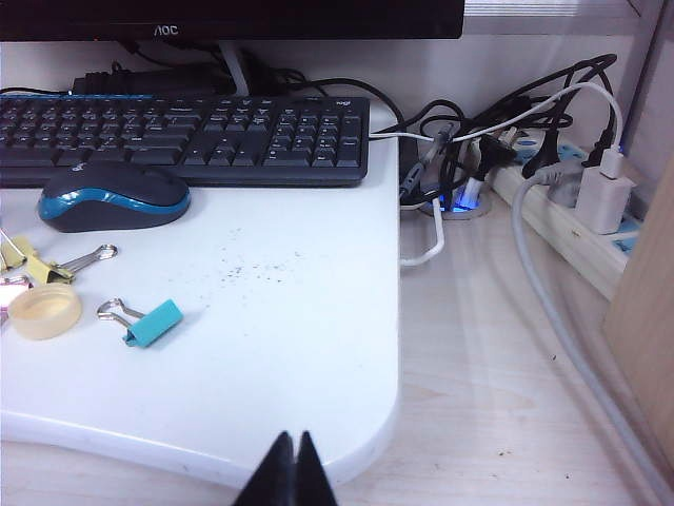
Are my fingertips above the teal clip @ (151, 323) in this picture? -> no
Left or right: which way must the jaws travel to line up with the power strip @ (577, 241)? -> right
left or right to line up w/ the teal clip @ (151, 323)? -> left
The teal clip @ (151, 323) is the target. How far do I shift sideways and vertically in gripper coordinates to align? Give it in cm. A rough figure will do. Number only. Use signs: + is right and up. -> (-9, -7)
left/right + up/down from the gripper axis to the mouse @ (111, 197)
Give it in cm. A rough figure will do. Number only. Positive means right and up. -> (-15, -5)
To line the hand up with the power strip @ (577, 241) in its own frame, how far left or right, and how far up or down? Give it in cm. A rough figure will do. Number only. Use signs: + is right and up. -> (18, -11)
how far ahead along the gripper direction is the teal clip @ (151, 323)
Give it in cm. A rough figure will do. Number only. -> 12
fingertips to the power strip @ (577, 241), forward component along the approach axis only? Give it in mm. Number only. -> 263
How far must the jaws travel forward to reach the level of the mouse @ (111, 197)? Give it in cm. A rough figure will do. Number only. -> 22
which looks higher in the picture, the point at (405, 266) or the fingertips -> the point at (405, 266)
